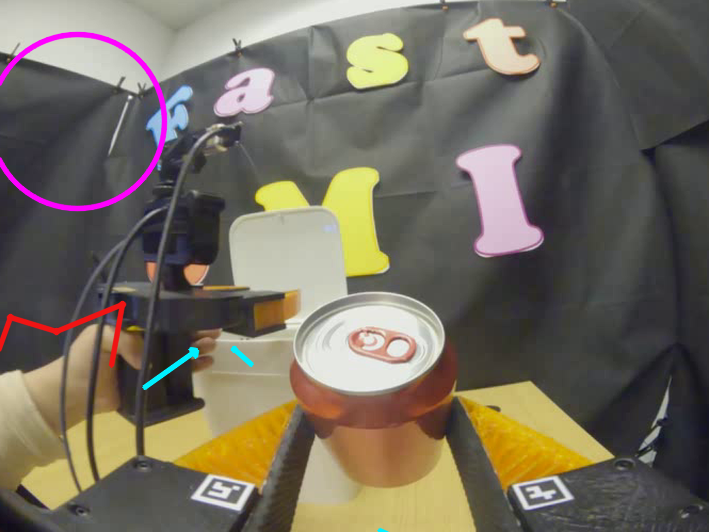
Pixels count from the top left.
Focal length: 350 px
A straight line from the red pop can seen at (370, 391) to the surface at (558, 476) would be 64mm long.
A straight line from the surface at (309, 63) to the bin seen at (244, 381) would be 1077mm long.
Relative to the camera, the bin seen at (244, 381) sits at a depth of 355mm.
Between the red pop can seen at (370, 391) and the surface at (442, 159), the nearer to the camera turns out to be the red pop can seen at (370, 391).
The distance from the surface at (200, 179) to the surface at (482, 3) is 1157mm.
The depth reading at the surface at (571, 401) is 667mm.
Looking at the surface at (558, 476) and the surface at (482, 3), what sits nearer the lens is the surface at (558, 476).
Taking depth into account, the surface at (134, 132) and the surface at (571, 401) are 1849mm apart.
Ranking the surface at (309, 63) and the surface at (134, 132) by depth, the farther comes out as the surface at (134, 132).
